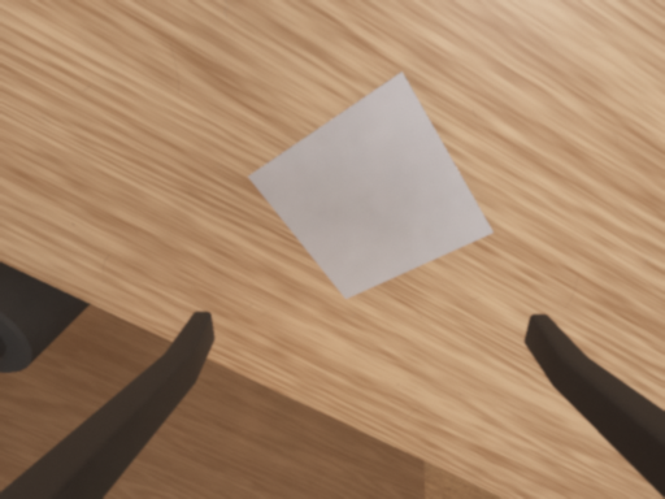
Distance from camera to the spot at (x=517, y=39): does it exceed 8cm?
(A) No (B) Yes

B

Depth estimate for the tile at (x=373, y=191), please.
(A) 38.4cm (B) 23.7cm

B

How far is it from the spot at (x=260, y=324) over to the spot at (x=517, y=39)?
(A) 23.9cm (B) 12.1cm

A

What distance is the spot at (x=260, y=324) from the camera at?
(A) 111.0cm (B) 47.5cm (C) 72.7cm (D) 31.1cm

D

Where along the depth axis is the spot at (x=560, y=278), counting from the camera?
(A) 25.1cm (B) 52.1cm

A

Could you estimate how far the spot at (x=52, y=191) is from the camera?
(A) 5.6cm (B) 27.6cm (C) 9.5cm (D) 16.2cm

B

